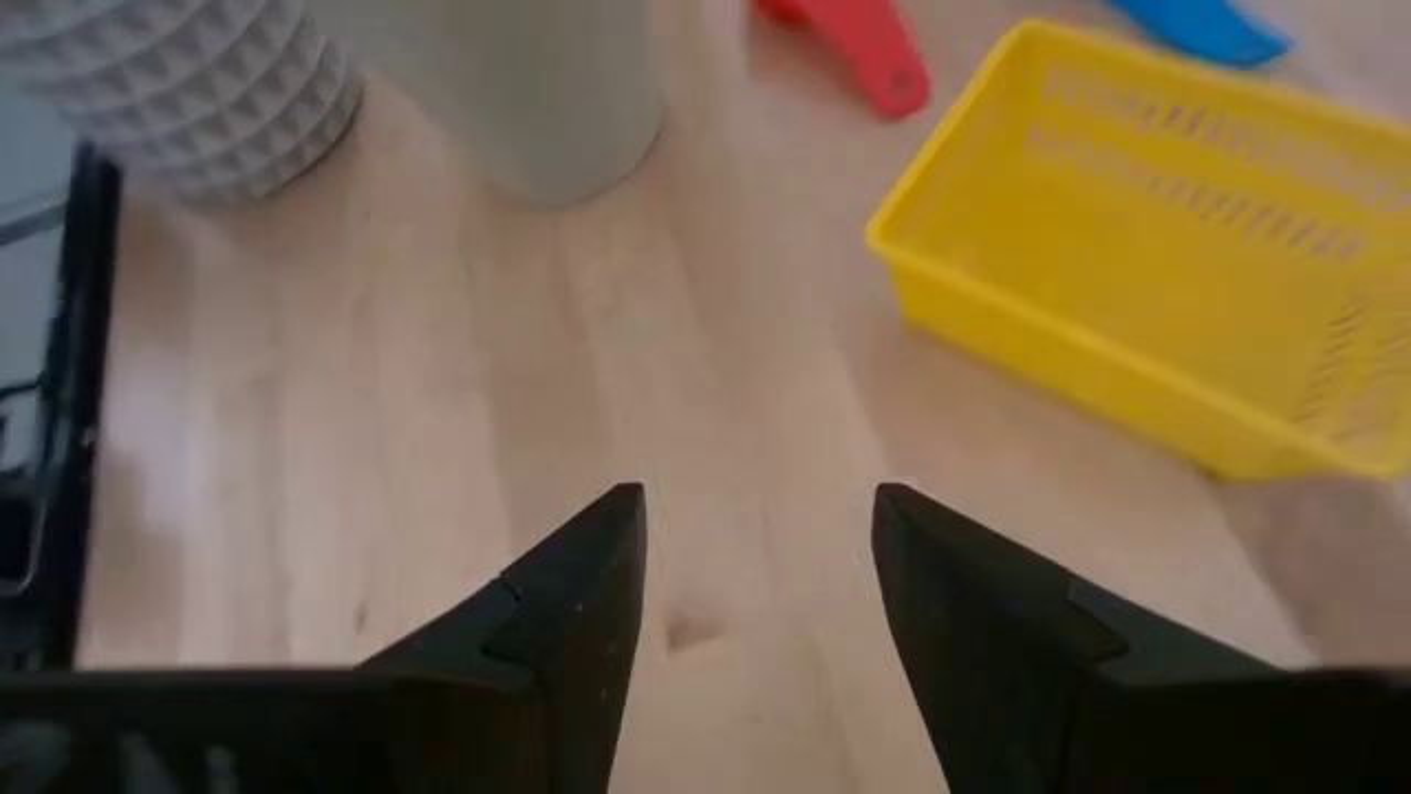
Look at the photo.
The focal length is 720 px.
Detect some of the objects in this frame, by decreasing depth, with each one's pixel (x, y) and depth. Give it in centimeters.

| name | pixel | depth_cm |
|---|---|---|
| red plastic utensil | [882, 58] | 31.9 |
| white textured pot | [214, 100] | 31.8 |
| black metal rack | [45, 503] | 30.0 |
| gray cup | [554, 102] | 27.6 |
| yellow plastic basket | [1211, 265] | 26.6 |

